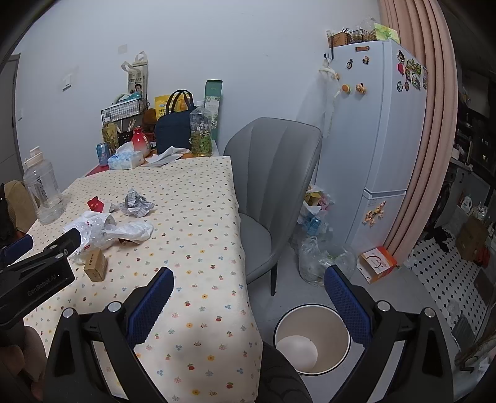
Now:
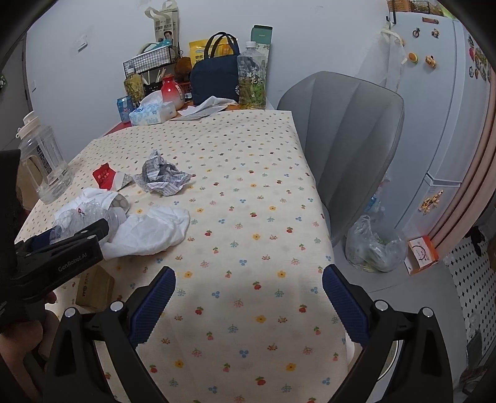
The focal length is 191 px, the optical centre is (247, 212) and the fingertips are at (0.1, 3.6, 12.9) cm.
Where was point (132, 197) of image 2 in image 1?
[116, 219]
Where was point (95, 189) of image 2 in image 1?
[92, 212]
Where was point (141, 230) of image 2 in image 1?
[126, 230]
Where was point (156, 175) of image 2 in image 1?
[133, 203]
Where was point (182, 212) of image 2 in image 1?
[149, 224]
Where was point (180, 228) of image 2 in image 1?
[148, 232]
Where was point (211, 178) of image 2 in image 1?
[167, 206]
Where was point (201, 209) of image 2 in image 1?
[160, 223]
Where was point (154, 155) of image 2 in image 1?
[132, 191]
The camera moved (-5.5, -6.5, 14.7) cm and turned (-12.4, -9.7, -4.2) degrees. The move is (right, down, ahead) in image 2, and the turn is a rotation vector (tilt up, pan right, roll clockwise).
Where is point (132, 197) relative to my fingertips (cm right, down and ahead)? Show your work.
Match in image 1: (116, 219)
Lens distortion: too large to triangulate
Estimated depth ~ 25.3 cm
Right of the camera ~ -17.7 cm
Down from the camera ~ -2.3 cm
From the fingertips = (right, down, depth) - fingertips = (-17.7, -2.3, 25.3) - (0.1, 3.6, 12.9) = (-17.8, -5.9, 12.4) cm
Is that point where the fingertips would close? no
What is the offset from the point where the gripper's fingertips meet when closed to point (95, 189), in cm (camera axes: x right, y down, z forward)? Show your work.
Match in image 1: (92, 212)
Lens distortion: too large to triangulate
Estimated depth ~ 21.6 cm
Right of the camera ~ -22.9 cm
Down from the camera ~ -3.4 cm
From the fingertips = (right, down, depth) - fingertips = (-22.9, -3.4, 21.6) - (0.1, 3.6, 12.9) = (-23.0, -7.0, 8.7) cm
Is that point where the fingertips would close? no
